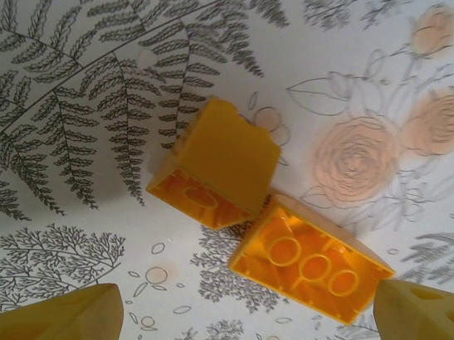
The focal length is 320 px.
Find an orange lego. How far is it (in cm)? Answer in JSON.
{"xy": [214, 177], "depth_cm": 9.8}
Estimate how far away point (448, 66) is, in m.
0.13
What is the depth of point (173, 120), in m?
0.12
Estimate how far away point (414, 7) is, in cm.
12.0
